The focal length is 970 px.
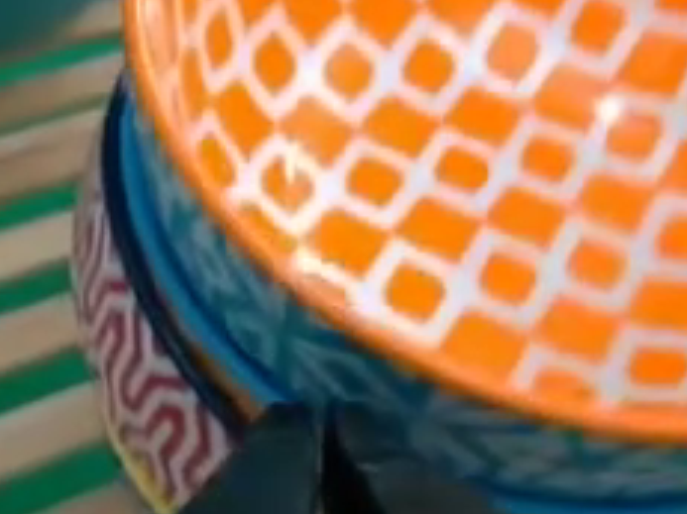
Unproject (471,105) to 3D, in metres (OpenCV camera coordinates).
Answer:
(0.023, -0.028, 0.183)

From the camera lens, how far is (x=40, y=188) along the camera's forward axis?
0.888ft

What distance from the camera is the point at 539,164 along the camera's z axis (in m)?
0.180

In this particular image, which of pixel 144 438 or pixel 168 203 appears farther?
pixel 144 438

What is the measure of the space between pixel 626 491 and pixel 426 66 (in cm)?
9.5

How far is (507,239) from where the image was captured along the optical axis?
174 mm

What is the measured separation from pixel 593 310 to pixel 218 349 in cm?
7.4

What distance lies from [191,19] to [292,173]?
35 mm

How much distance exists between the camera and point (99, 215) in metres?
0.133

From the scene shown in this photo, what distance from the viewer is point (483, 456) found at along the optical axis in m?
0.106

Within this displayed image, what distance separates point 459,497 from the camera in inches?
3.24

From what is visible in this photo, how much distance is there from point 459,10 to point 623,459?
0.102 m

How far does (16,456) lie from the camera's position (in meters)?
0.217

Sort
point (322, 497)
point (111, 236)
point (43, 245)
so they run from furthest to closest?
1. point (43, 245)
2. point (111, 236)
3. point (322, 497)

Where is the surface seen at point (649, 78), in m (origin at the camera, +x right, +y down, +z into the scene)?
(0.053, -0.031, 0.180)

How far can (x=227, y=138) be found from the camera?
165 millimetres

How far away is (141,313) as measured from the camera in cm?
12.5

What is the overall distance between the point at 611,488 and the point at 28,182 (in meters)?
0.204

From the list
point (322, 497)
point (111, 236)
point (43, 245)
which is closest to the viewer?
point (322, 497)

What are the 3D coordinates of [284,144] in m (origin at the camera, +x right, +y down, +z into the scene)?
(-0.011, -0.020, 0.174)

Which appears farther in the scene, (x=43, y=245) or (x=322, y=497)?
(x=43, y=245)

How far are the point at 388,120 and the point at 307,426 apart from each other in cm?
9.3
